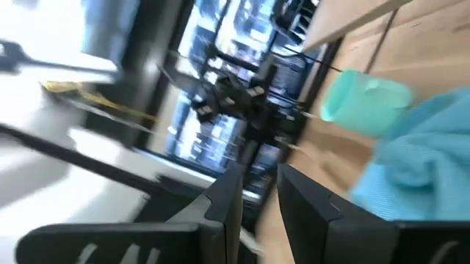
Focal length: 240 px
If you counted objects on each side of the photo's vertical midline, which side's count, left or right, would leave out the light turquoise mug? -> Left.
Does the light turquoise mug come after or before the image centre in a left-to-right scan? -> After.
